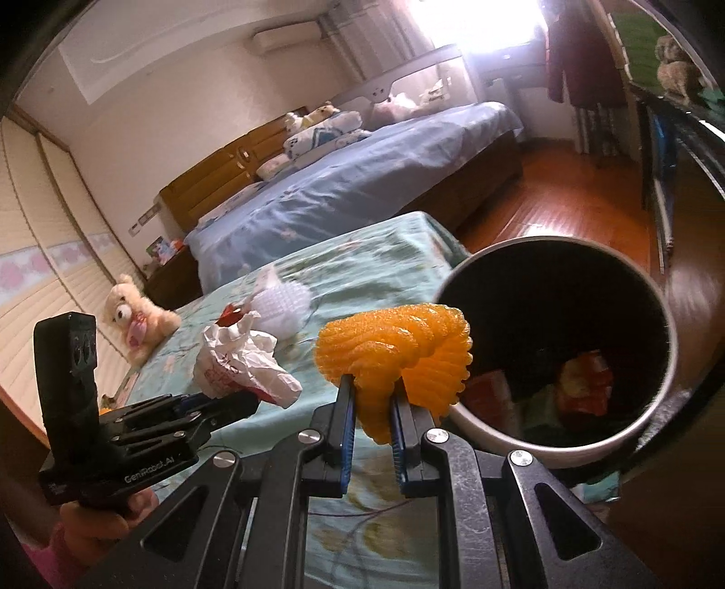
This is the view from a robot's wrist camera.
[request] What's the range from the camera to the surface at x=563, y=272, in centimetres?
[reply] 22.2 centimetres
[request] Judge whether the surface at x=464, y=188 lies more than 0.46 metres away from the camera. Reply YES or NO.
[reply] YES
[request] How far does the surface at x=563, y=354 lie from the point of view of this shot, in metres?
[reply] 0.244 metres
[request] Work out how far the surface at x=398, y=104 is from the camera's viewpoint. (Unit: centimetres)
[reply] 183.8 centimetres
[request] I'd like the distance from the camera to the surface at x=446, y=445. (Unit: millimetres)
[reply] 72 millimetres
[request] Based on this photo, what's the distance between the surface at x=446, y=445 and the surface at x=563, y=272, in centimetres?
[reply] 23.7 centimetres
